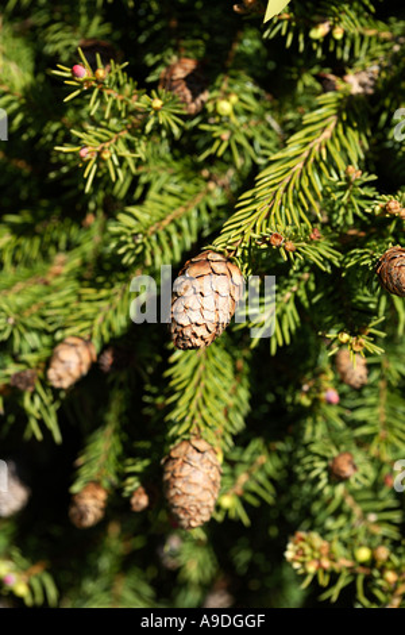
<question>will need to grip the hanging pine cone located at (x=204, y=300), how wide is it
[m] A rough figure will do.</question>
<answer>0.02 m.</answer>
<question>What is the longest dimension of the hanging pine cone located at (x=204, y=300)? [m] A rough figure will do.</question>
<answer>0.03 m.</answer>
